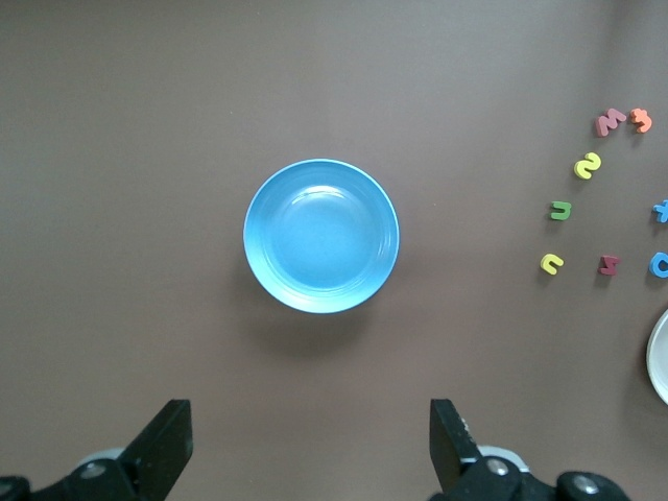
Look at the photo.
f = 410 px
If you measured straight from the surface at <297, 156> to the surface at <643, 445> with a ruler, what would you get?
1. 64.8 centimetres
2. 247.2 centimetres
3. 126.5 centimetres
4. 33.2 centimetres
1.
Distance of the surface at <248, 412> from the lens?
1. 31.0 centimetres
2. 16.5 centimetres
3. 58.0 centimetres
3.
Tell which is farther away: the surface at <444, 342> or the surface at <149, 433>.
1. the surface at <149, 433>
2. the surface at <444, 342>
2.
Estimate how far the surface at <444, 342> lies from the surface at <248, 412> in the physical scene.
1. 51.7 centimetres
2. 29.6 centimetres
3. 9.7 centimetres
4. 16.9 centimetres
2.
